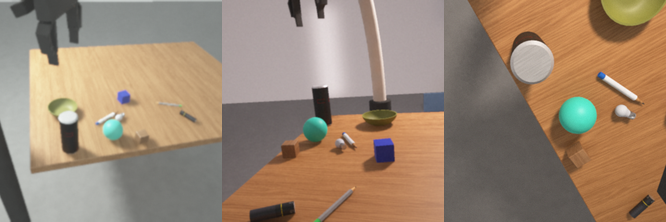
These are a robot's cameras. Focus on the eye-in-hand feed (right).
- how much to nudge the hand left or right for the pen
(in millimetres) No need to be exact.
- right 152 millimeters
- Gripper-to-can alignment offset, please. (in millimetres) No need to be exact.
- left 8 millimeters and up 11 millimeters
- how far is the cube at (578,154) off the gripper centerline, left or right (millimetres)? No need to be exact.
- right 85 millimeters
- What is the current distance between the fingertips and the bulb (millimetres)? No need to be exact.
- 371 millimeters
